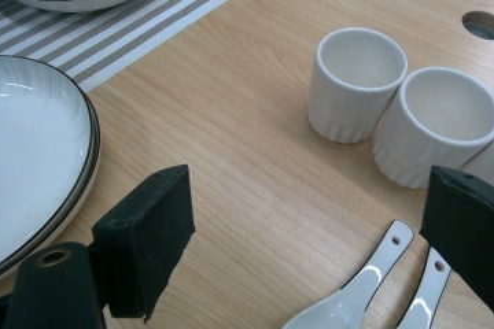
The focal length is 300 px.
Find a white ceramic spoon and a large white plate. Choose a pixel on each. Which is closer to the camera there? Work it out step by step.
White ceramic spoon: at (435, 281), depth: about 18.7 cm
Large white plate: at (44, 119), depth: about 22.9 cm
Compare the depths: 18.7 < 22.9
Answer: white ceramic spoon
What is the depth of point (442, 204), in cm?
8.8
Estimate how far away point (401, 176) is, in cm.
21.6
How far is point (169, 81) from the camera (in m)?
0.27
